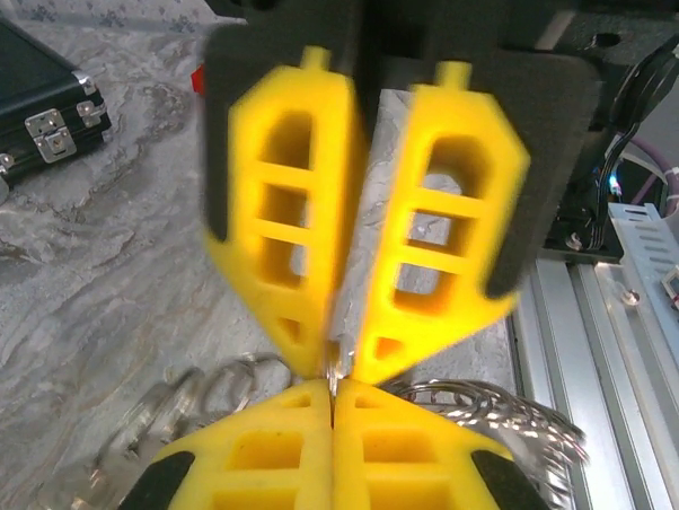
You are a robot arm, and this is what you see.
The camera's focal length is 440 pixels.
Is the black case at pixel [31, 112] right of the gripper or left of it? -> left
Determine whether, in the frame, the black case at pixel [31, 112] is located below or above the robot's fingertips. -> above
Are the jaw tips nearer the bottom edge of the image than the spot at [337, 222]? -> yes
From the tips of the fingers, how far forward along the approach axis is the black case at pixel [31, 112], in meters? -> 0.276
